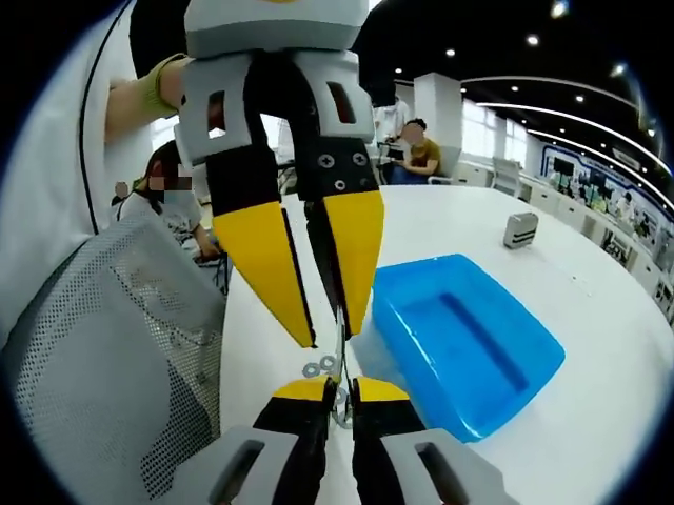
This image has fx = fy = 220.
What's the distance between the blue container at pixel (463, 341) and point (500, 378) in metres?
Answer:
0.055 m
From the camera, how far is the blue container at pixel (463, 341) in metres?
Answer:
0.185 m
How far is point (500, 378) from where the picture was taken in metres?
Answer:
0.143 m
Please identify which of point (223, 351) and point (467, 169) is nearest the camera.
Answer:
point (223, 351)
